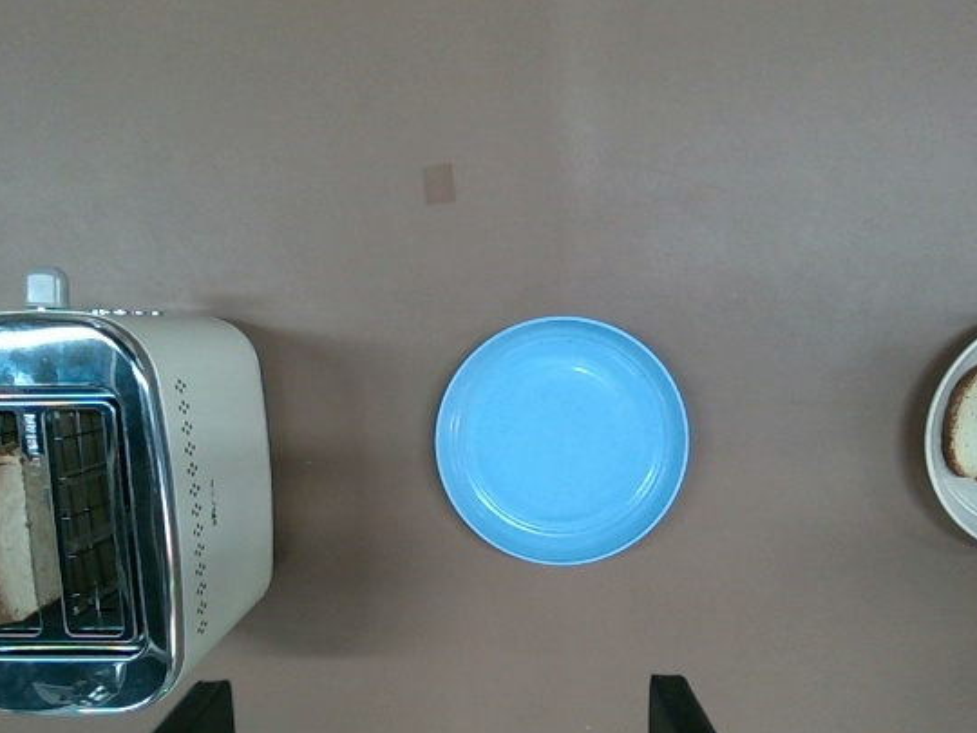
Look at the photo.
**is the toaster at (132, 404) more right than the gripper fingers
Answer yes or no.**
No

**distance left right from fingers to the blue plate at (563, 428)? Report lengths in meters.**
0.068 meters to the right

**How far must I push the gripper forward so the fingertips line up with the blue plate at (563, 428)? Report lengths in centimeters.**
40.6 centimeters

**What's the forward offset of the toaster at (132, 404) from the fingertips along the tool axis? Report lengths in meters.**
0.243 meters

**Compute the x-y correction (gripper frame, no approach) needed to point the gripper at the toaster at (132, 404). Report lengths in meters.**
0.196 meters to the left, then 0.053 meters up

